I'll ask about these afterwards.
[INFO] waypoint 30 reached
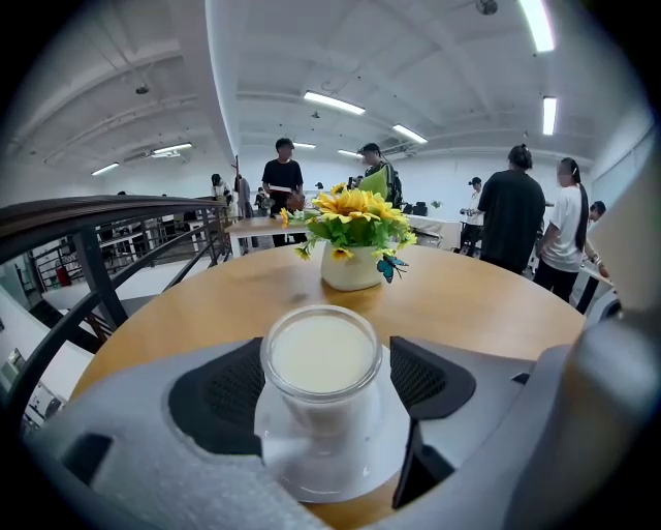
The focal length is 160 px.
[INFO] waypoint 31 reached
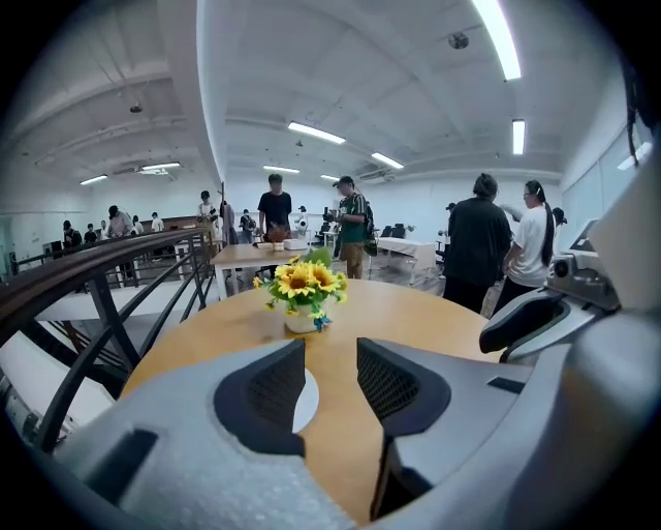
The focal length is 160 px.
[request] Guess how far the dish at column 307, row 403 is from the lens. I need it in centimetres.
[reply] 19.1
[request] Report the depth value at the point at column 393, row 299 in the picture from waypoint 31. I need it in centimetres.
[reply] 57.3
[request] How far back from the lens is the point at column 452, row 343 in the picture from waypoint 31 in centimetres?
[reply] 31.3
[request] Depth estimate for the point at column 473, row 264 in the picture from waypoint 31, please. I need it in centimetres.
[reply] 102.7
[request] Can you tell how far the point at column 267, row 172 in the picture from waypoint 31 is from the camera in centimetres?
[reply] 525.4
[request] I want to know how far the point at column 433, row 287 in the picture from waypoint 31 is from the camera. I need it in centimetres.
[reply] 268.3
